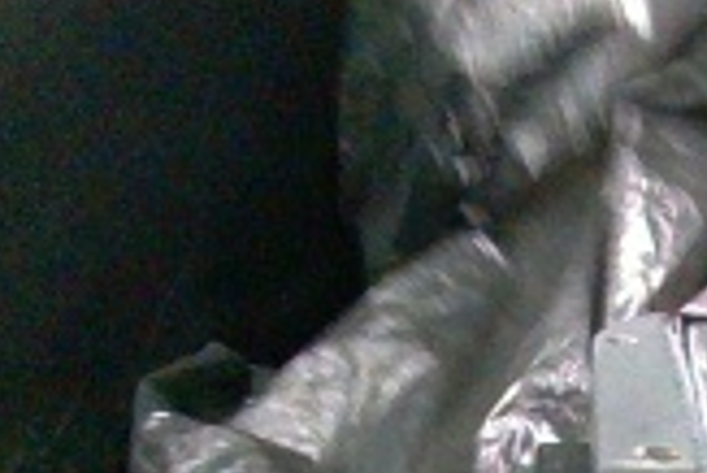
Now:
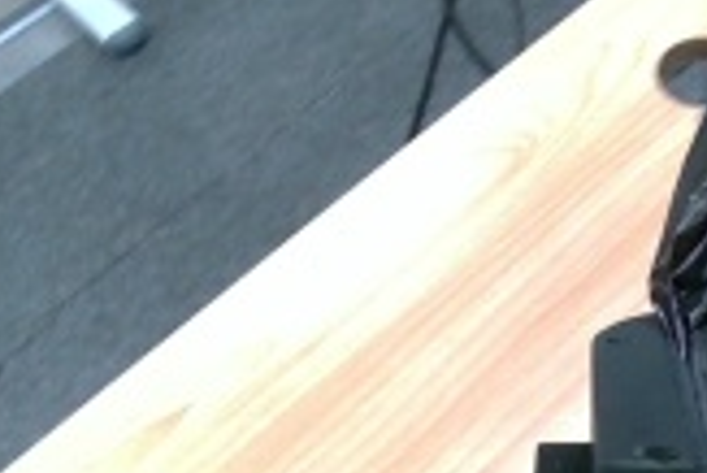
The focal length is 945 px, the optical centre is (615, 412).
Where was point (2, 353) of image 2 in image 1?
out of view
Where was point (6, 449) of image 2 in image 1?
out of view
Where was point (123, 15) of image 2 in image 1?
out of view
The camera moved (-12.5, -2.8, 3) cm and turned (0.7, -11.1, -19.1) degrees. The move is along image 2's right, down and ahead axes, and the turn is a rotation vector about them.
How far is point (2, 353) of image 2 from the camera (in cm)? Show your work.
In image 1: out of view, so can't triangulate
Depth ≈ 121.2 cm
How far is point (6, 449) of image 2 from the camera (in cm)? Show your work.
In image 1: out of view, so can't triangulate
Depth ≈ 115.1 cm
